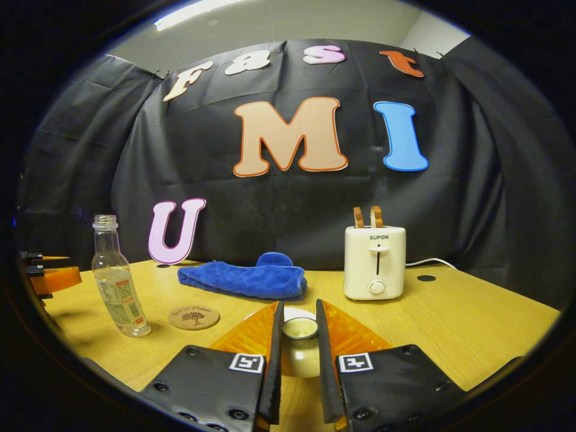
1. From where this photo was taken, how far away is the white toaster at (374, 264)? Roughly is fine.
Close to 14 in.
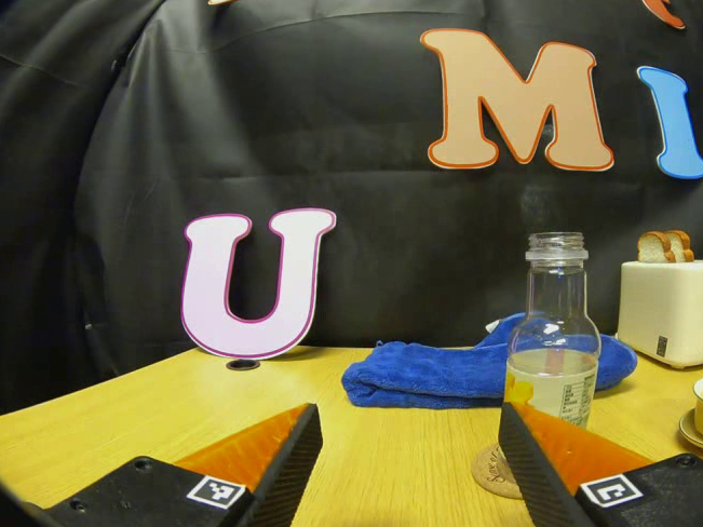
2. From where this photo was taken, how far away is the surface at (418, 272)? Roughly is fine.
Close to 26 in.
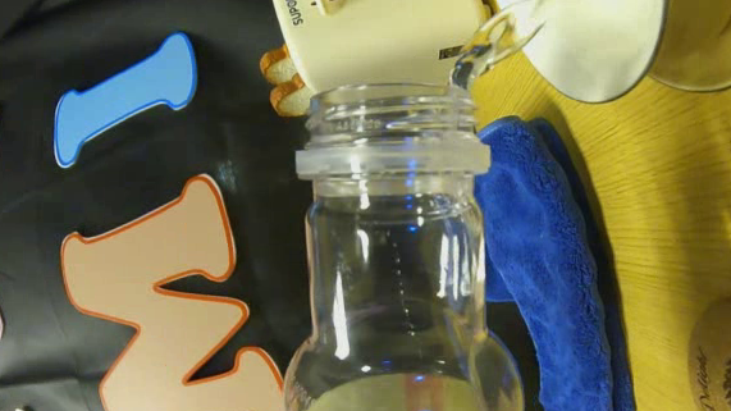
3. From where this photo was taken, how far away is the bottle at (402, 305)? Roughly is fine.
Close to 3 in.
